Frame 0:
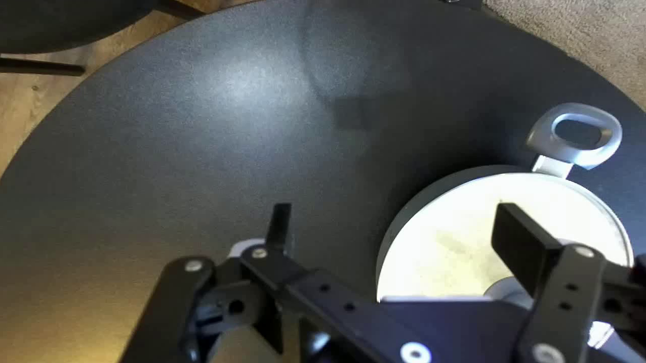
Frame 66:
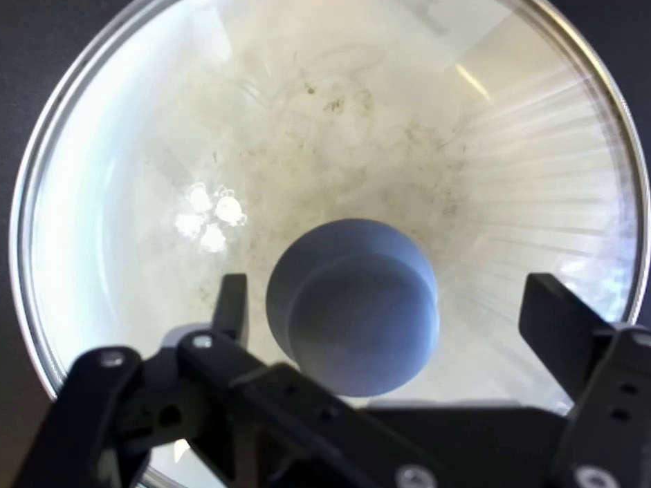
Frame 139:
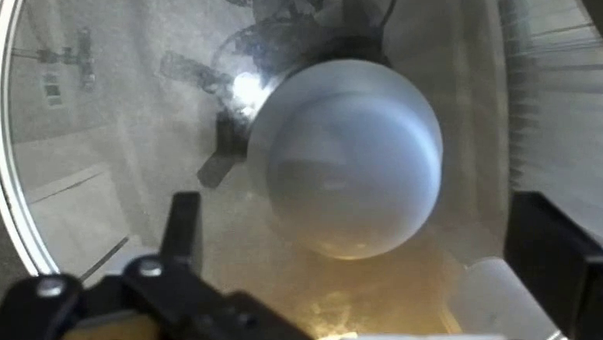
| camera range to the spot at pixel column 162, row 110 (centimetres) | 23.5 |
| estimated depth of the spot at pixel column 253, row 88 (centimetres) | 23.2 |
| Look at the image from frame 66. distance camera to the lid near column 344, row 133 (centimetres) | 27.5 |
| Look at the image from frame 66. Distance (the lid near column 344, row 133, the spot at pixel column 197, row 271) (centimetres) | 11.2 |
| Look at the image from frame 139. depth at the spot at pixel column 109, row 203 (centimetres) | 24.3 |
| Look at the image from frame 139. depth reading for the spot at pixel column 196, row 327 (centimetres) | 9.1 |
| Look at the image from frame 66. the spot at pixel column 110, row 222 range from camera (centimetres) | 25.0 |
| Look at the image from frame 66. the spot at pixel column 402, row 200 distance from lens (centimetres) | 29.0 |
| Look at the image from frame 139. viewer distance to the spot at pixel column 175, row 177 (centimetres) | 24.2 |
